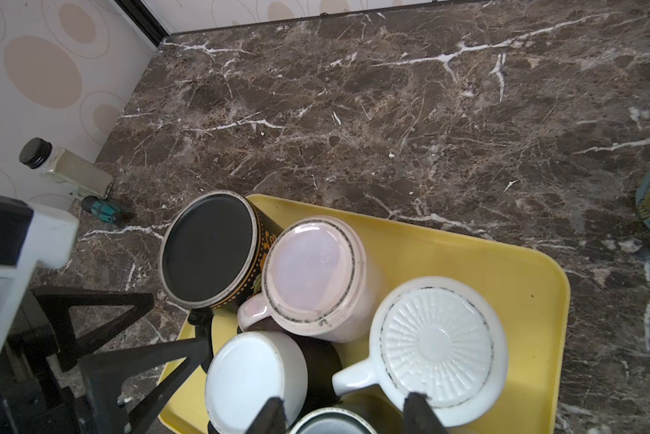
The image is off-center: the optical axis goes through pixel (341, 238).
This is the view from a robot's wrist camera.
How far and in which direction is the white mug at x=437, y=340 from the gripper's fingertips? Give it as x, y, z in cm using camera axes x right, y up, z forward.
(6.4, -1.2, 10.5)

